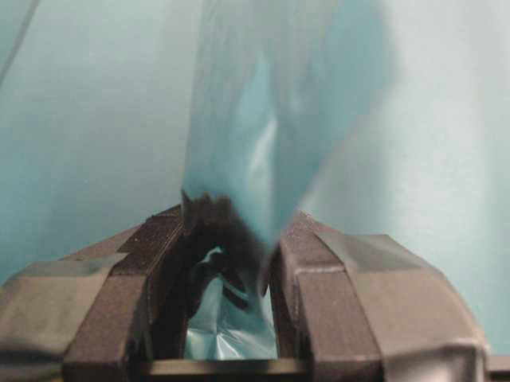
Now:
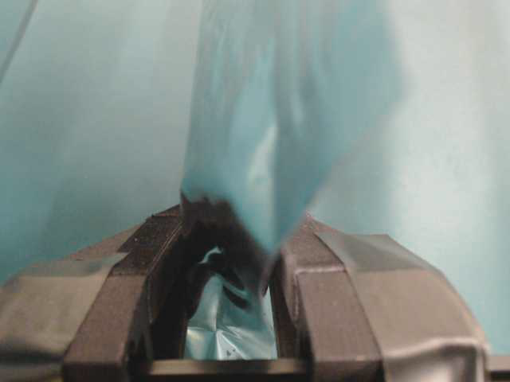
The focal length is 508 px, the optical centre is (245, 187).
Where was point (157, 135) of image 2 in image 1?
[157, 138]
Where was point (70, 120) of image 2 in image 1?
[70, 122]
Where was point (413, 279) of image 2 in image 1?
on the gripper
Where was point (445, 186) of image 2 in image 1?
[443, 189]
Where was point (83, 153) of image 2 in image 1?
[83, 155]
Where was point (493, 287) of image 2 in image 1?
[491, 289]
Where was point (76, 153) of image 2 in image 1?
[77, 155]
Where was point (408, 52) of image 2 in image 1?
[405, 57]
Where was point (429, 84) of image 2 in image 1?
[426, 88]
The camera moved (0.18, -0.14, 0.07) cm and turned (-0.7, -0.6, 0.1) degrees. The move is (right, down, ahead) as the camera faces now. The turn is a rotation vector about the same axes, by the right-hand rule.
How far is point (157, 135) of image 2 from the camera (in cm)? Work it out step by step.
In image 1: (157, 138)
Lens distortion: small
With the camera's turn undone = (157, 138) rotated by (0.7, 0.6, -0.1) degrees = (162, 132)
Shift in x = 162 - 157 = 5 px, too small to triangulate
Estimated depth ~ 17.5 cm
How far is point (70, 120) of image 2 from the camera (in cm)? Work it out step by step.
In image 1: (70, 122)
Lens distortion: small
With the camera's turn undone = (70, 122) rotated by (0.7, 0.6, -0.1) degrees = (76, 116)
Shift in x = 76 - 70 = 6 px, too small to triangulate
Estimated depth ~ 17.5 cm
